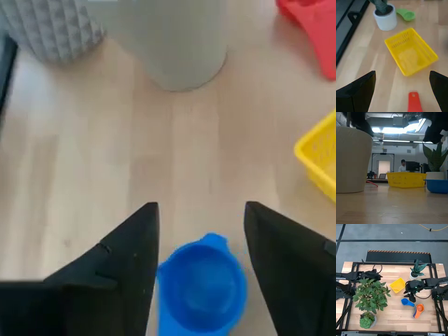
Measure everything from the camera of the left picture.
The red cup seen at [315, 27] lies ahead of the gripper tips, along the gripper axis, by 0.223 metres.
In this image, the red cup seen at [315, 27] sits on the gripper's right.
